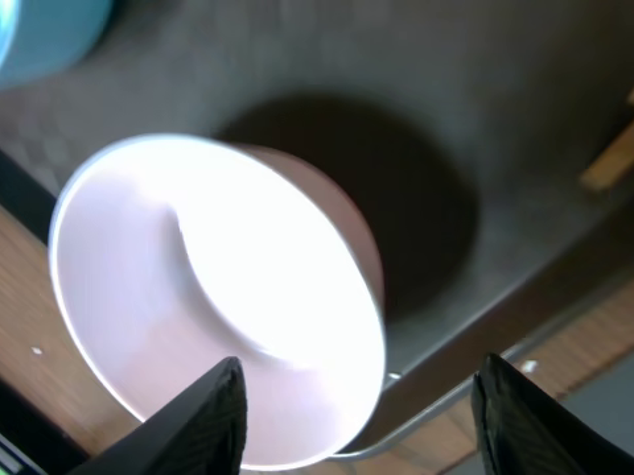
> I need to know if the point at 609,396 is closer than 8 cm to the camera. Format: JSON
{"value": false}
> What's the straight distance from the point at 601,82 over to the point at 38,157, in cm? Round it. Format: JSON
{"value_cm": 22}
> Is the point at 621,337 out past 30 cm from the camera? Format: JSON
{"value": false}
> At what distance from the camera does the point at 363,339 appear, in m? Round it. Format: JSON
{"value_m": 0.13}
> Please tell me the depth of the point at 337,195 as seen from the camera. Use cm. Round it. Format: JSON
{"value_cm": 15}
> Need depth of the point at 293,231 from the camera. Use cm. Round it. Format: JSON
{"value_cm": 16}
